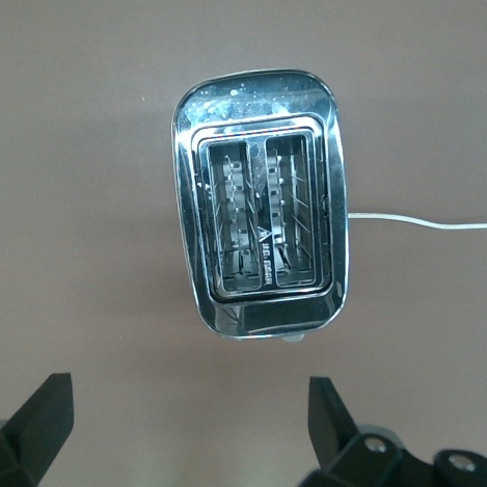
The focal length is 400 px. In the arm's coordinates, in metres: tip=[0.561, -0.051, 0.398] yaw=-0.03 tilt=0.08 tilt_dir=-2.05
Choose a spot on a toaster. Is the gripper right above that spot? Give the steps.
Toaster: at (261, 233)
Spot straight below the gripper: (215, 258)
Error right in the image ≈ 0.043 m
Error up in the image ≈ 0.024 m
Image right, in the arm's axes = (cos(yaw), sin(yaw)) = (cos(-0.03), sin(-0.03)) = (1.000, -0.030)
Image up, in the arm's axes = (-sin(yaw), cos(yaw)) = (0.030, 1.000)
Move = error right × image right + error up × image up = 0.043 × (1.000, -0.030) + 0.024 × (0.030, 1.000) = (0.044, 0.023) m
New position = tip + move = (0.561, -0.051) + (0.044, 0.023) = (0.605, -0.028) m
Distance to move = √(0.044² + 0.023²) = 0.050 m
Lined up (within 0.02 m)? 0.050 ≥ 0.02, so no
